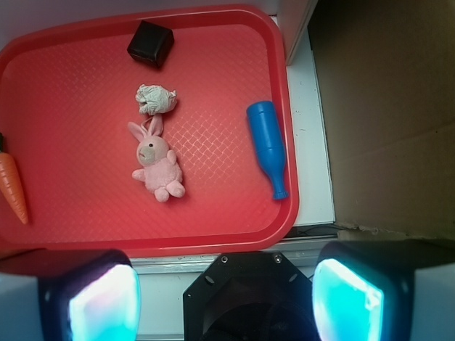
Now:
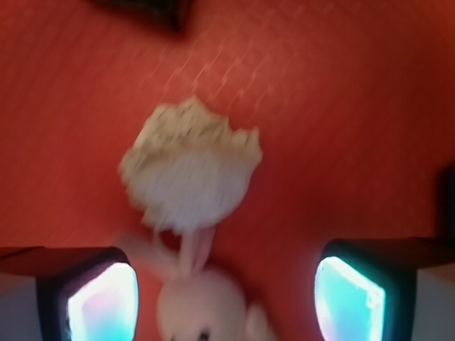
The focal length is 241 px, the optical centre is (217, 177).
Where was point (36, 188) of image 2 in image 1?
[93, 116]
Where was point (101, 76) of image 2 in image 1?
[128, 81]
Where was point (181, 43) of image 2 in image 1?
[155, 74]
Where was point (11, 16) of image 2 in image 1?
[101, 59]
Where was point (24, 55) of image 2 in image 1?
[103, 72]
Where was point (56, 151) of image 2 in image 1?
[105, 103]
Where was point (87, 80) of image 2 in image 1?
[123, 82]
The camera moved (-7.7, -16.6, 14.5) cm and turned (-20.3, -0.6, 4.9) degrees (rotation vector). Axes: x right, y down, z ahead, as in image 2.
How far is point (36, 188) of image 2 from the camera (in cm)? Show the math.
In image 1: (93, 116)
Lens distortion: too large to triangulate
Depth by eye ≈ 10.8 cm
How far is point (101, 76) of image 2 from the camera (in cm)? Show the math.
In image 1: (128, 81)
Lens distortion: small
Corrected for the turn = (128, 81) rotated by (20.3, 0.6, -4.9) degrees = (96, -28)
Shift in y = -28 - 76 = -104 px
Pixels from centre = -28 - 177 = -205 px
Depth = (focal length × move down - pixels from centre × move ahead) / shift = (241 × (-16.6) - (-205) × 14.5) / (-104) = (-4000.6 - (-2972.5)) / (-104) = -1028.1 / (-104) = 9.9 cm
